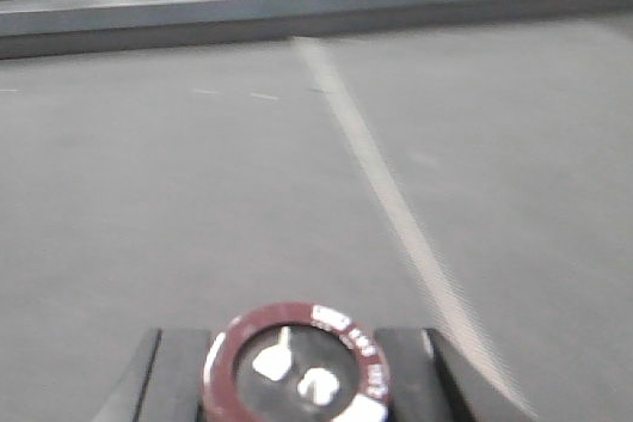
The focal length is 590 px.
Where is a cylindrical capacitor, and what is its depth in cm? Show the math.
Position in the image: (297, 377)
Edge pixels: (204, 410), (386, 410)
Size in pixels = 386 − 204 = 182 px
Actual size ≈ 2.8 cm
Depth = focal length × actual size / size in pixels = 590 × 2.8 / 182 = 9.1 cm
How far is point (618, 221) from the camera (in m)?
0.667
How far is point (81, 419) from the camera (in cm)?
47.8
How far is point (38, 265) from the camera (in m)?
0.612
